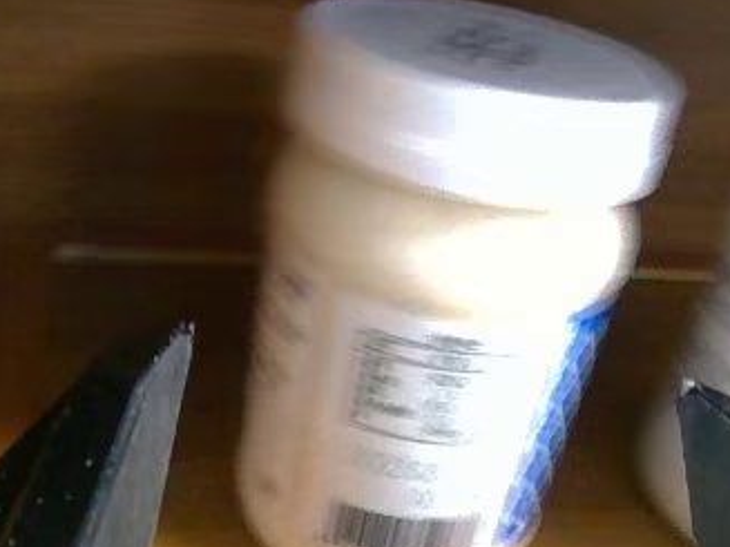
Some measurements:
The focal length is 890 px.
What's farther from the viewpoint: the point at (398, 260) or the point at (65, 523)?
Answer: point at (398, 260)
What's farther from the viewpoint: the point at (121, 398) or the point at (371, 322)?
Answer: point at (371, 322)
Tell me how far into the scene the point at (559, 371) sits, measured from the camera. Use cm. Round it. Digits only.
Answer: 15
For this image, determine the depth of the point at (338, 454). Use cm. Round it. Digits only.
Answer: 15
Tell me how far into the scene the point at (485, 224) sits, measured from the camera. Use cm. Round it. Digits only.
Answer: 13
